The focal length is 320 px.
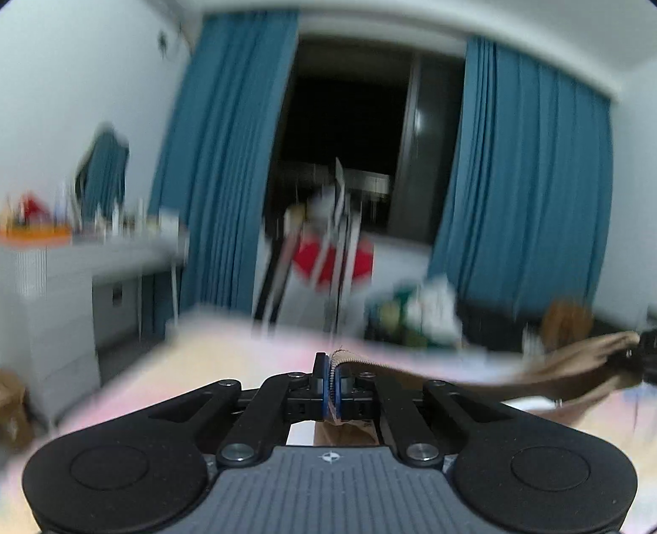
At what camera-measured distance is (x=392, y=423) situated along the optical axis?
0.223 ft

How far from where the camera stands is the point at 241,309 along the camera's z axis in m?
2.078

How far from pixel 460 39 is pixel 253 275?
2286 mm

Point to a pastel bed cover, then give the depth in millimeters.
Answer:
(210,362), 597 millimeters

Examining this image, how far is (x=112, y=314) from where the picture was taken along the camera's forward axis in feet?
5.452

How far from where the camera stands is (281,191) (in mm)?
2338

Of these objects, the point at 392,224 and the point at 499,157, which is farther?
the point at 392,224

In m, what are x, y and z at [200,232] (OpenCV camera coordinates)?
(-0.893, -0.246, 2.060)

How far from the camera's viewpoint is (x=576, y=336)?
1.426 m

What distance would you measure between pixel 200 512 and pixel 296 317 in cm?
194.6

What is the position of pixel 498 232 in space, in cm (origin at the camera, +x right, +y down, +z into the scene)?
(106.4, -22.7, 175.5)

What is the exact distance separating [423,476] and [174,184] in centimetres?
237.8

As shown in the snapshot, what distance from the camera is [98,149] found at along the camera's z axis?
4.058ft

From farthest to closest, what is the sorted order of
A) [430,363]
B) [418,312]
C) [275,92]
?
[275,92] → [418,312] → [430,363]

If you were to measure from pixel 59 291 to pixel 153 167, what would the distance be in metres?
1.428

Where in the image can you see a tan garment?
[525, 390]

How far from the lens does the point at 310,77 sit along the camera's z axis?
2155mm

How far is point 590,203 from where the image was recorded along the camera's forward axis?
1561 millimetres

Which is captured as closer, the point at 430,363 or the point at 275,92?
the point at 430,363
